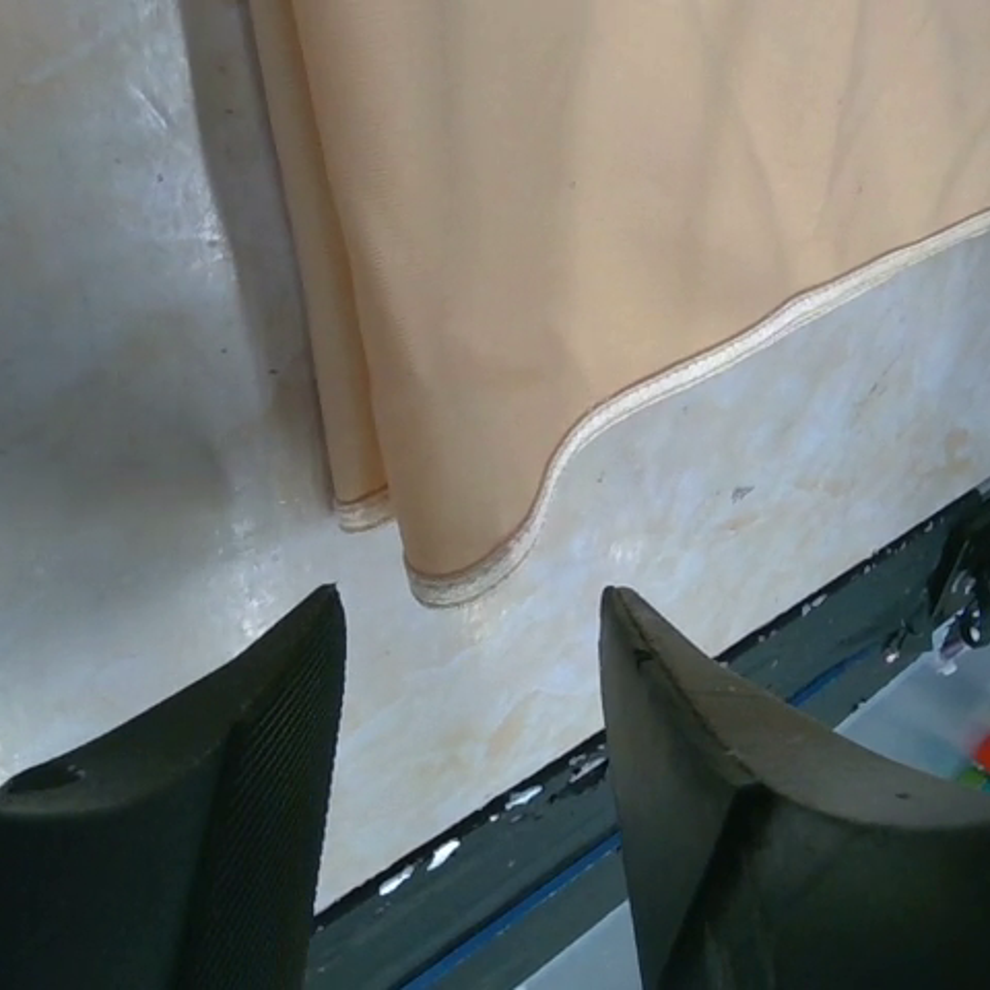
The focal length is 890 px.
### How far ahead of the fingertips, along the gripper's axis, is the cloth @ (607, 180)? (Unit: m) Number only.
0.075

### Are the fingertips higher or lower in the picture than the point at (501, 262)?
lower

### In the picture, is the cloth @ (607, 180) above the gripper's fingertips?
yes

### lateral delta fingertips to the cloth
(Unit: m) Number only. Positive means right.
0.026

